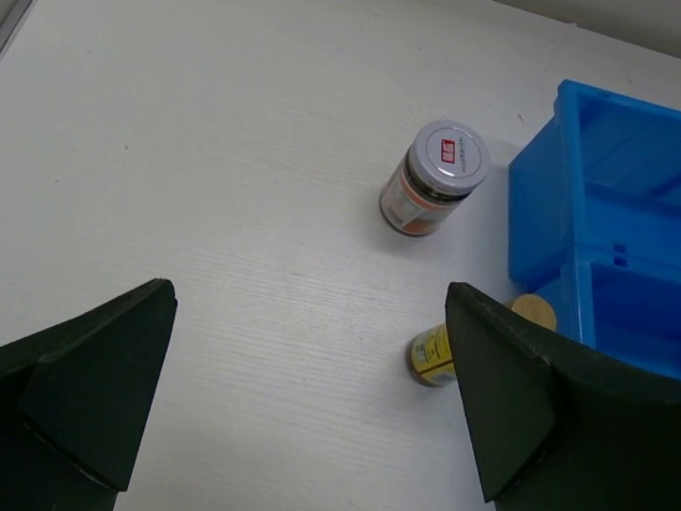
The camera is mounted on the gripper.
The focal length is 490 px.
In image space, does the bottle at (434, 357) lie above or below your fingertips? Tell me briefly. The bottle at (434, 357) appears below the fingertips in the picture.
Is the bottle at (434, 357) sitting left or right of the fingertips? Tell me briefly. right
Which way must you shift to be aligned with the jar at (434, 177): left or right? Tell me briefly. Hmm, right.
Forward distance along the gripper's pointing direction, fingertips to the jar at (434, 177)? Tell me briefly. Looks like 183 millimetres.
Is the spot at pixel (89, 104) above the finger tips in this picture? Yes.
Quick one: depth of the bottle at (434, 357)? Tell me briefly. Looks like 351 millimetres.
